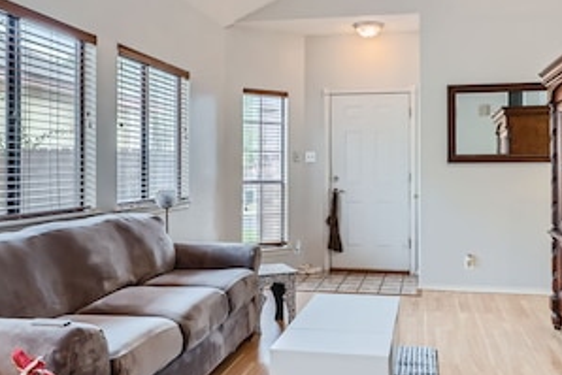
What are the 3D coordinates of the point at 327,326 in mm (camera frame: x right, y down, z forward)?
(221, 634, 2602)

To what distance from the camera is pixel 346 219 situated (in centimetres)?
615

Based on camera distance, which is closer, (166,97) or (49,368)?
(49,368)

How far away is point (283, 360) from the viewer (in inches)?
91.0

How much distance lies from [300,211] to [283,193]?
295 mm

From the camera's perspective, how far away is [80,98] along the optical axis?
359cm

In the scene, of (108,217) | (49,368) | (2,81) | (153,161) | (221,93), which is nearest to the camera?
(49,368)

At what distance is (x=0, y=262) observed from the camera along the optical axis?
2.52m

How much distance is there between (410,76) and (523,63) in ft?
4.40

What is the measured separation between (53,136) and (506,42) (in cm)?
375

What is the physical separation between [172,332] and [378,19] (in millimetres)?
3735

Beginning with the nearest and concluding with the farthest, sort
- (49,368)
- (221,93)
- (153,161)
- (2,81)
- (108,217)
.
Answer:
(49,368) → (2,81) → (108,217) → (153,161) → (221,93)

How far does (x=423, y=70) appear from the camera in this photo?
501cm

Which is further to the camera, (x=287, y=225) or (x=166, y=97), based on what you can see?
(x=287, y=225)

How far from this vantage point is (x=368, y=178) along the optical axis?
6.06 meters

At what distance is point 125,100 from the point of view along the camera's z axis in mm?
4062

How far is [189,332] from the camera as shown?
2700 mm

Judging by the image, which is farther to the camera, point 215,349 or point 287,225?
point 287,225

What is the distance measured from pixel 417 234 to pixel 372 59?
1.93m

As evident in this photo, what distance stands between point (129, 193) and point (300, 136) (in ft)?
8.00

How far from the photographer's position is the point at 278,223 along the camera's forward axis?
6.07 meters

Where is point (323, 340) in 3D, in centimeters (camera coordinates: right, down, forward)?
(19, 64, 241)

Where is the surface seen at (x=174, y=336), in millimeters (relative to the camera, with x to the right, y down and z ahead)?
(-461, 652, 2571)
